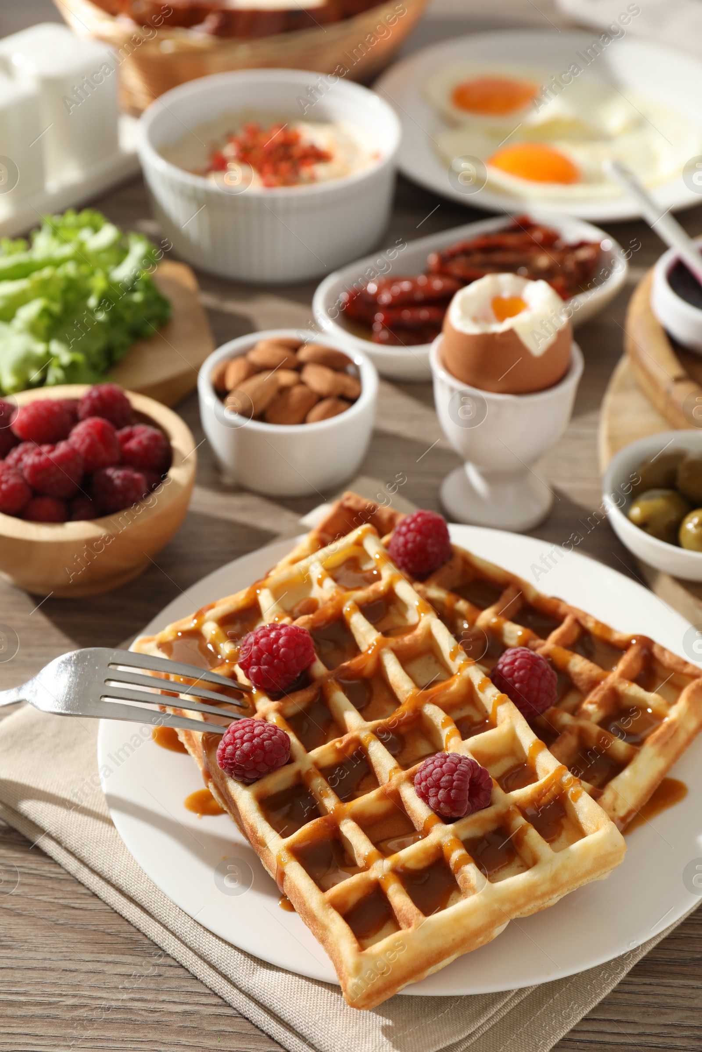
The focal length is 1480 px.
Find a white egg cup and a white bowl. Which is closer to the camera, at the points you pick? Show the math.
White egg cup: at (499, 445), depth: about 54.3 cm
White bowl: at (416, 265), depth: about 66.8 cm
Depths: 54.3 < 66.8
Answer: white egg cup
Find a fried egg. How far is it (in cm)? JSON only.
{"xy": [527, 100], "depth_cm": 79.0}
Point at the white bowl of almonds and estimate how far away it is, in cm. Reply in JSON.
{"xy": [286, 411], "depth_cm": 56.1}
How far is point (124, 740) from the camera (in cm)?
46.2
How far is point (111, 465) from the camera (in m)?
0.515
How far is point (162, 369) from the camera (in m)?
0.606
